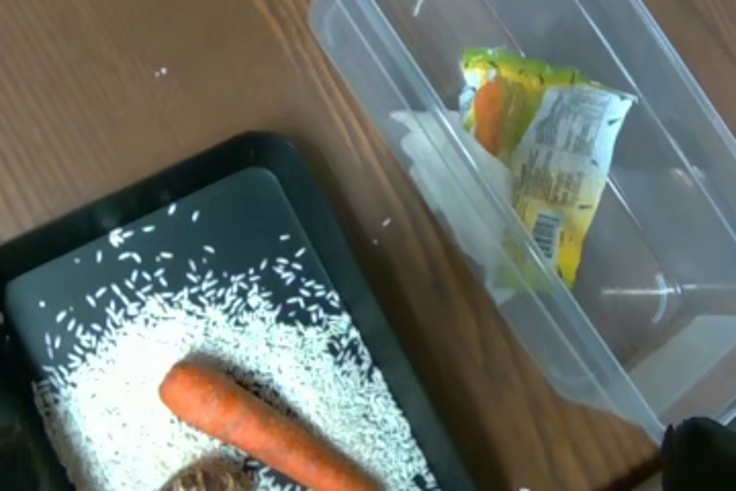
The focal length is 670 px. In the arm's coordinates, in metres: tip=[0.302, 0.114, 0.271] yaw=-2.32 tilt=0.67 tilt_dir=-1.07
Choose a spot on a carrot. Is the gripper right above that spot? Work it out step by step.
Carrot: pixel (205, 395)
Spot straight below the gripper: (223, 367)
Error right in the image ≈ -0.010 m
Error up in the image ≈ -0.012 m
Image right, in the arm's axes = (cos(yaw), sin(yaw)) = (cos(-2.32), sin(-2.32)) = (-0.681, -0.732)
Image up, in the arm's axes = (-sin(yaw), cos(yaw)) = (0.732, -0.681)
Move = error right × image right + error up × image up = -0.010 × (-0.681, -0.732) + (-0.012) × (0.732, -0.681) = (-0.002, 0.015) m
Goal = tip + move = (0.302, 0.114) + (-0.002, 0.015) = (0.300, 0.129) m
Distance to move = √((-0.002)² + 0.015²) = 0.015 m
Lined up (within 0.02 m)? 0.015 < 0.02, so yes
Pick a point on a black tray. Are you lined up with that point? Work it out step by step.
Black tray: pixel (1, 350)
Spot straight below the gripper: (223, 367)
Error right in the image ≈ -0.113 m
Error up in the image ≈ 0.007 m
Image right, in the arm's axes = (cos(yaw), sin(yaw)) = (cos(-2.32), sin(-2.32)) = (-0.681, -0.732)
Image up, in the arm's axes = (-sin(yaw), cos(yaw)) = (0.732, -0.681)
Move = error right × image right + error up × image up = -0.113 × (-0.681, -0.732) + 0.007 × (0.732, -0.681) = (0.082, 0.078) m
Goal = tip + move = (0.302, 0.114) + (0.082, 0.078) = (0.384, 0.192) m
Distance to move = √(0.082² + 0.078²) = 0.113 m
Lined up (within 0.02 m)? 0.113 ≥ 0.02, so no
